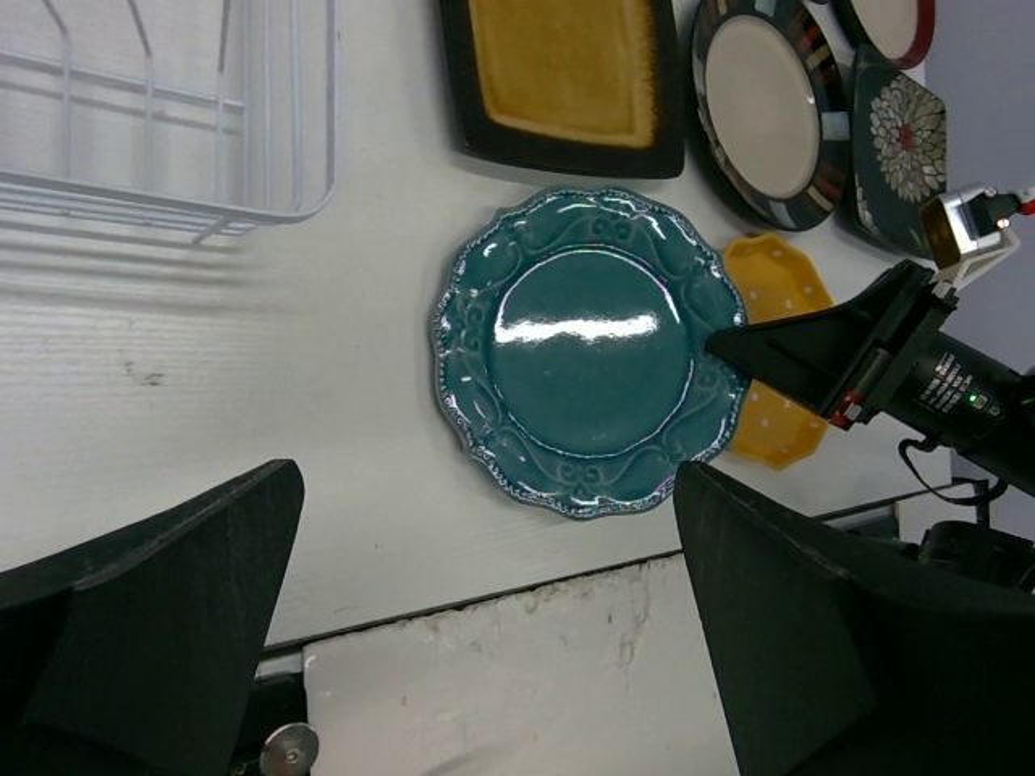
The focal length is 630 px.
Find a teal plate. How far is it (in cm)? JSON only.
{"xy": [579, 307], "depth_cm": 40.4}
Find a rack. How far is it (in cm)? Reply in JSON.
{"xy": [146, 120], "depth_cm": 29.3}
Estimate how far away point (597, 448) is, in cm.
40.8
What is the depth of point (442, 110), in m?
0.382
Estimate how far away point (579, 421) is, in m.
0.405
